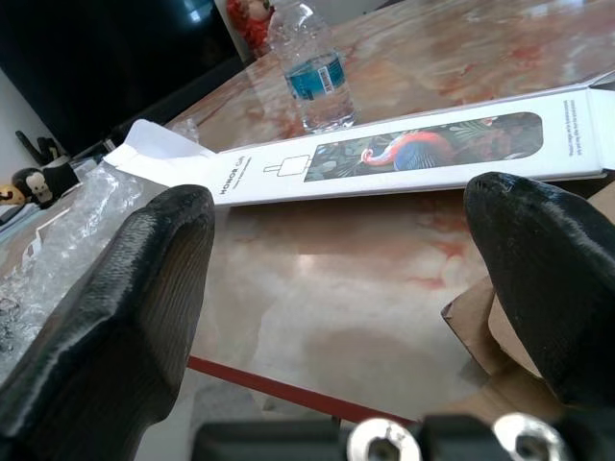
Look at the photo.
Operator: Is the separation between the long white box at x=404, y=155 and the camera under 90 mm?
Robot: Nope.
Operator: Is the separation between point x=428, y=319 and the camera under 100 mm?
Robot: Nope.
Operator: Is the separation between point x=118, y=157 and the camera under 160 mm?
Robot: Nope.
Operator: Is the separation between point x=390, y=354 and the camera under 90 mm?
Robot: Nope.
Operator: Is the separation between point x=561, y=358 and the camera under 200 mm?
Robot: Yep.
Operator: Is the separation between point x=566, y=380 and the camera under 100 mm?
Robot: Yep.
